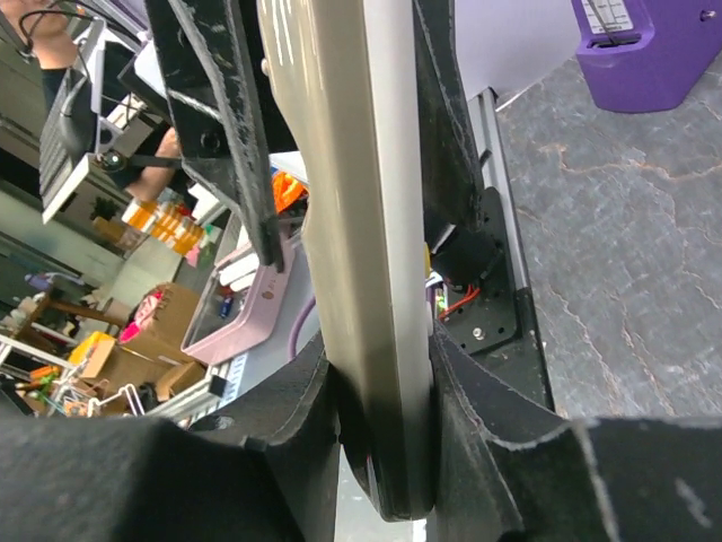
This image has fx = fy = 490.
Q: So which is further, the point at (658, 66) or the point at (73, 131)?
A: The point at (73, 131).
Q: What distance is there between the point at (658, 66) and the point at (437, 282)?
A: 0.276 metres.
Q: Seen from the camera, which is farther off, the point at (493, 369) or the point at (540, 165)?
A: The point at (540, 165).
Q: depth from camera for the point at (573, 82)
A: 0.534 metres.
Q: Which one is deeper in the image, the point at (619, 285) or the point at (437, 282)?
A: The point at (437, 282).
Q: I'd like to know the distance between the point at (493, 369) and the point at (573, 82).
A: 0.346 metres.
